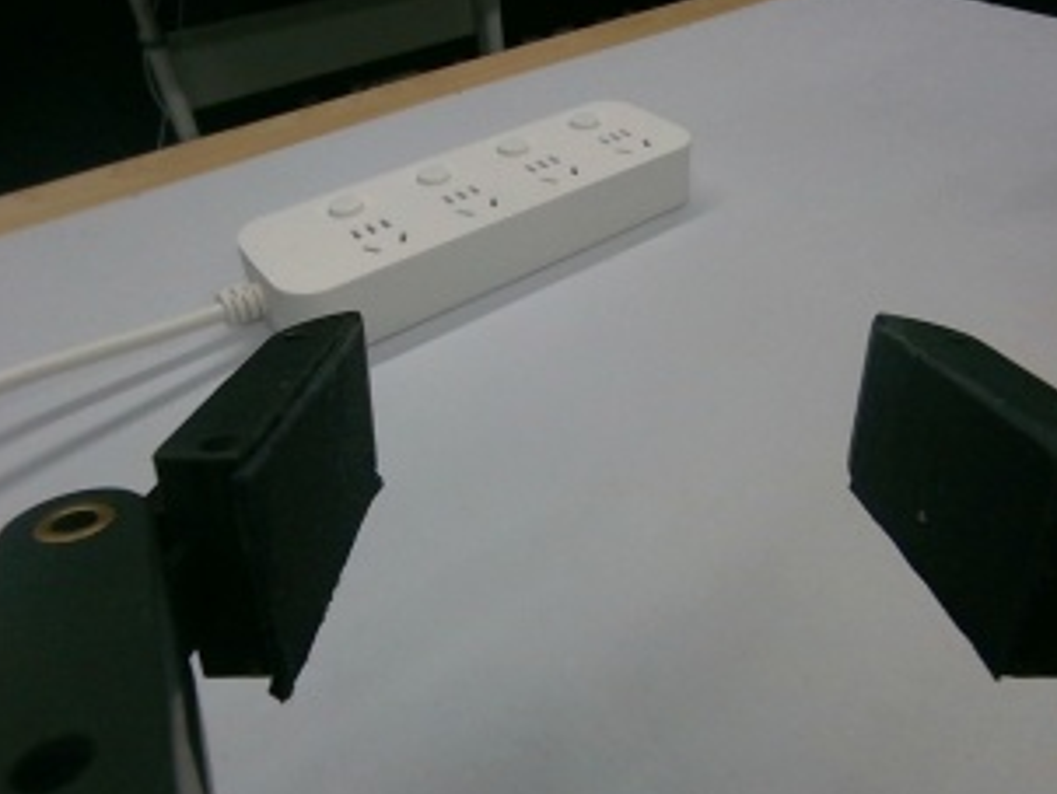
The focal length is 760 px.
* **real length of the power strip:** 19.7 cm
